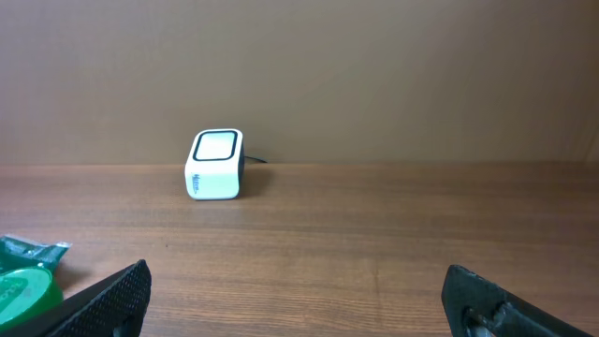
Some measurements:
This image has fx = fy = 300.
Question: Tell me the x, y, z offset in cm from the gripper's fingertips to the white barcode scanner, along camera axes x right, y down, z forward.
Answer: -13.7, -4.8, 42.0

